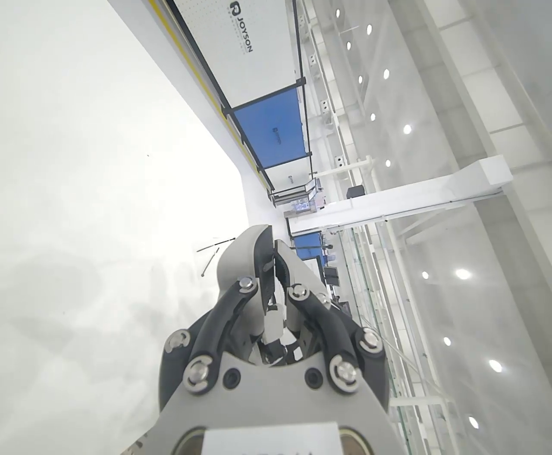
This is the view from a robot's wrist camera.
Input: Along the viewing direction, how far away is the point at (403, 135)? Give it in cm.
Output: Approximately 336.0 cm
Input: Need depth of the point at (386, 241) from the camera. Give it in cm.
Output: Approximately 431.0 cm
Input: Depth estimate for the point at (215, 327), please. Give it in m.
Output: Approximately 0.074 m
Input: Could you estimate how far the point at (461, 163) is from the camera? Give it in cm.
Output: Approximately 251.7 cm
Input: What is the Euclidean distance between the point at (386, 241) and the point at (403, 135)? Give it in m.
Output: Approximately 2.089 m
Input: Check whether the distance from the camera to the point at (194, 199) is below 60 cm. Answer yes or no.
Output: Yes
